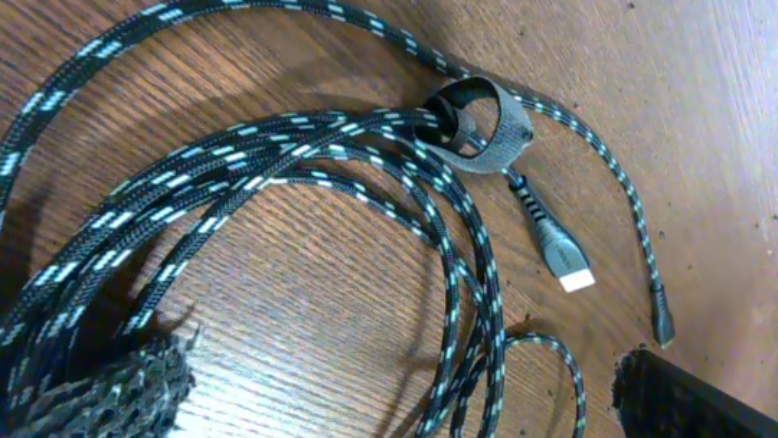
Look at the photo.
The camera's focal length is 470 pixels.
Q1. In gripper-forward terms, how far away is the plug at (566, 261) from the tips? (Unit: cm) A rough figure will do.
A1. 7 centimeters

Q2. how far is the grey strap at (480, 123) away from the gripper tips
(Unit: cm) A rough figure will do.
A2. 8 centimeters

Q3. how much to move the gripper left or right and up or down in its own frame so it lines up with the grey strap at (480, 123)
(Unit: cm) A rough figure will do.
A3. 2 centimeters to the right and 3 centimeters up

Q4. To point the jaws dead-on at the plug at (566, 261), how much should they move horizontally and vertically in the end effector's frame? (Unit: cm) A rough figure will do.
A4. 6 centimeters to the right and 2 centimeters down

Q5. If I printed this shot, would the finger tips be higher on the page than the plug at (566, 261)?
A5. no

